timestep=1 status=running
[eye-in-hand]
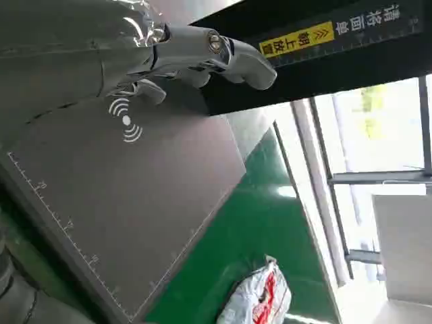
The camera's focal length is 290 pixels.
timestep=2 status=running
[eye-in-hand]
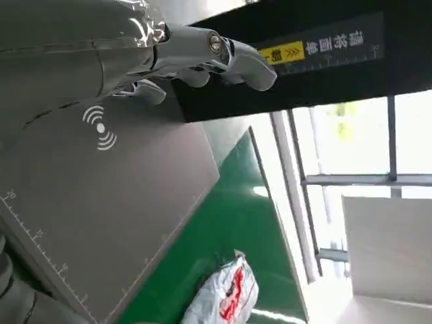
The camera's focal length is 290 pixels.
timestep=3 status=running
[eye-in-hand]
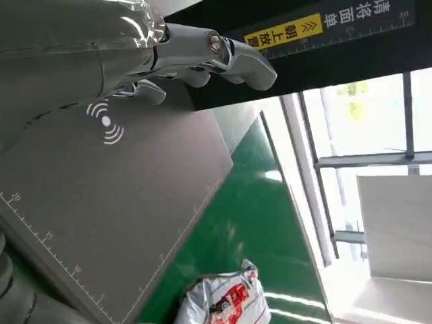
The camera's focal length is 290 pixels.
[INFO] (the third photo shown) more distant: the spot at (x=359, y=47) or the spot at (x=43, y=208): The spot at (x=359, y=47)
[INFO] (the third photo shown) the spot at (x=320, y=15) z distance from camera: 323 millimeters
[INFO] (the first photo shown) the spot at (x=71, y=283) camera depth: 290 millimeters
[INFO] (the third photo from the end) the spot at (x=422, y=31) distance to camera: 306 millimeters
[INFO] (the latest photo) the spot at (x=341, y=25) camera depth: 319 millimeters
